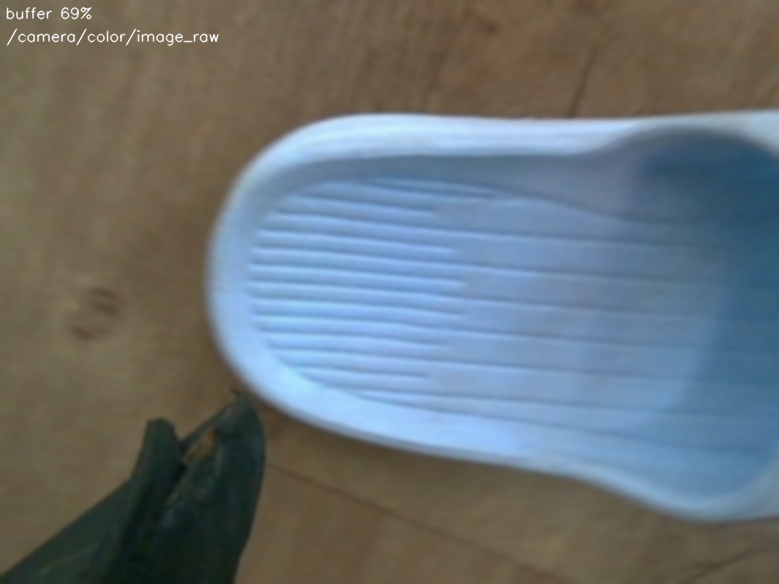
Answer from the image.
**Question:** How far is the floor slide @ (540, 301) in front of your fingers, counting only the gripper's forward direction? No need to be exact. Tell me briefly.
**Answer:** Approximately 8 cm.

